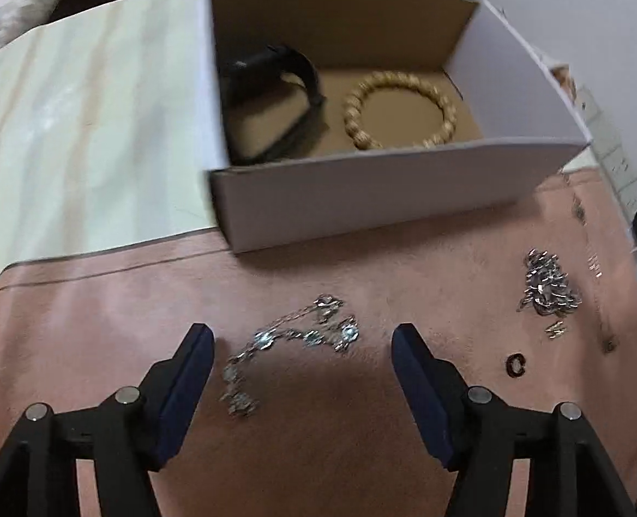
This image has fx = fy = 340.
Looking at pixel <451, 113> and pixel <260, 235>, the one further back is pixel <451, 113>.
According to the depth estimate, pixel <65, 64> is 0.16 m from the camera.
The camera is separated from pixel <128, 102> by 0.16 m.
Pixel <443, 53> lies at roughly 0.19 m from the camera.
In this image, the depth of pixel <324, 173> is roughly 0.09 m.
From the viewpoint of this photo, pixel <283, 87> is 0.18 m away.
